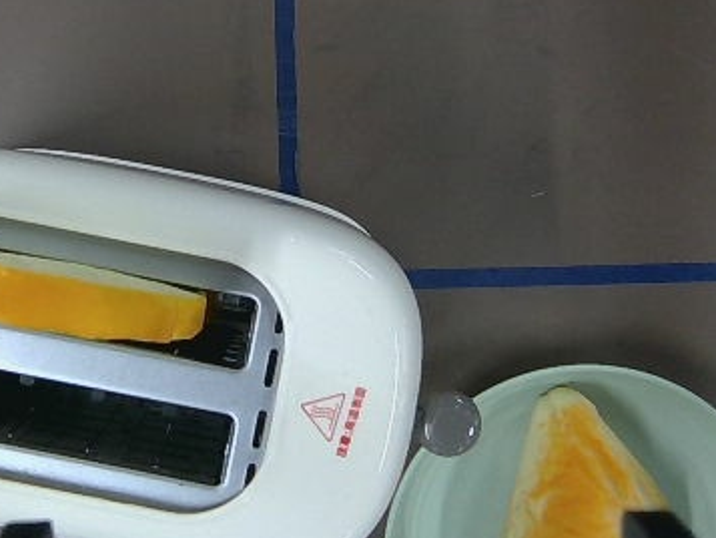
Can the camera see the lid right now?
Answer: No
